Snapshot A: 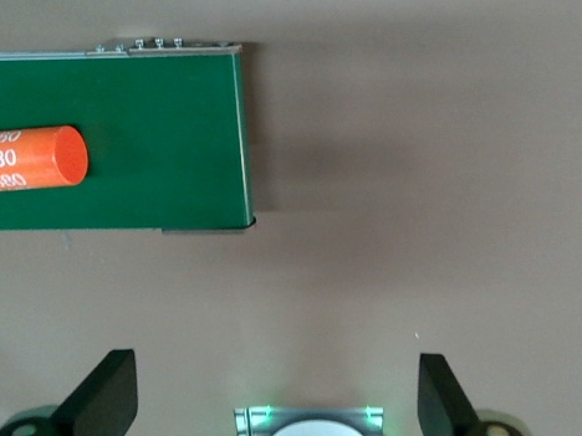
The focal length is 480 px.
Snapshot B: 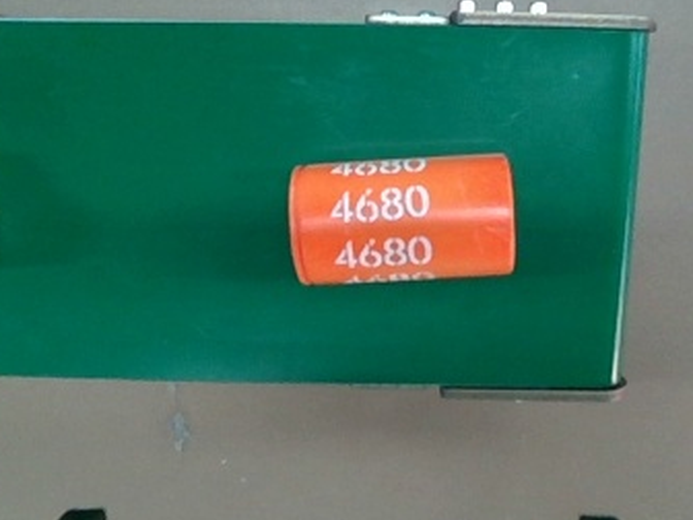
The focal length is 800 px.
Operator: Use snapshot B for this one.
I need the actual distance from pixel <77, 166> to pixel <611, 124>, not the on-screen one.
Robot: ~216 mm.
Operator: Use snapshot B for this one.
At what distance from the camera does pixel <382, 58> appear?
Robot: ~311 mm.
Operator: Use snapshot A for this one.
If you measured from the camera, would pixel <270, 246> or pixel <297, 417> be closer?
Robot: Pixel <270, 246>.
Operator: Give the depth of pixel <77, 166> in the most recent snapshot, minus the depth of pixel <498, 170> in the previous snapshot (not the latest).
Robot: -125 mm.
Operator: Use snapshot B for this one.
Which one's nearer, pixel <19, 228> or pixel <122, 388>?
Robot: Pixel <19, 228>.
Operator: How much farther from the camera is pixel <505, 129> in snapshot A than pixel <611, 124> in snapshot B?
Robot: 121 mm.
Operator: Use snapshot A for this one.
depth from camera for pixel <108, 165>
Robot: ~402 mm.
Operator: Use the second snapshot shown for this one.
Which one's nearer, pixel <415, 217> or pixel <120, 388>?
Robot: Pixel <415, 217>.
